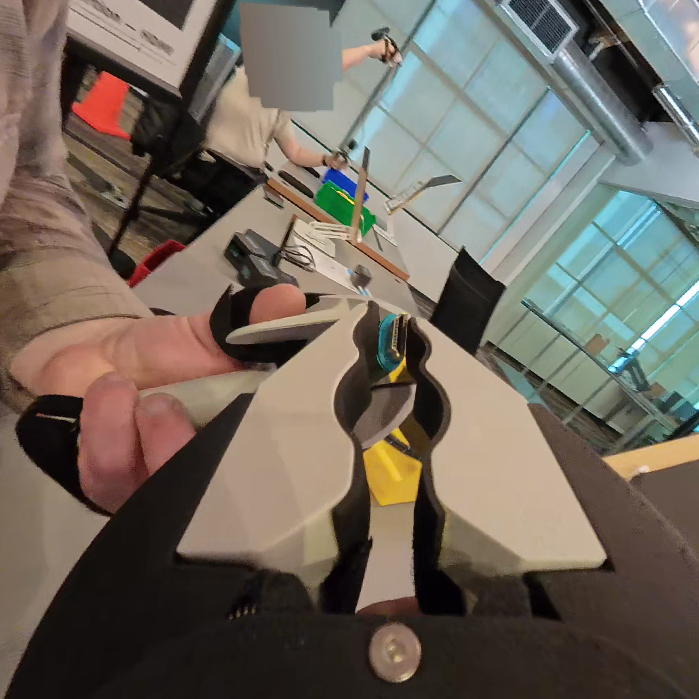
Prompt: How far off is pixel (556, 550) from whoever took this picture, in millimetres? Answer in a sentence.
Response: From the viewpoint of this photo, pixel (556, 550) is 61 millimetres away.

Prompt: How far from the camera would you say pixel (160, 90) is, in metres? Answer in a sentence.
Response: Pixel (160, 90) appears at a camera distance of 0.64 metres.

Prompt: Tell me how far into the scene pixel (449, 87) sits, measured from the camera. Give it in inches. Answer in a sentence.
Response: The camera is separated from pixel (449, 87) by 185 inches.

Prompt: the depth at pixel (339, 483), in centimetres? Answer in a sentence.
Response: From where the picture was taken, pixel (339, 483) is about 7 centimetres away.

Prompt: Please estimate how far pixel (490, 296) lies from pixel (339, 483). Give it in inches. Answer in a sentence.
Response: The actual distance between pixel (490, 296) and pixel (339, 483) is close to 53 inches.

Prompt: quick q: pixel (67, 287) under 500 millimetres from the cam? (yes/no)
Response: yes

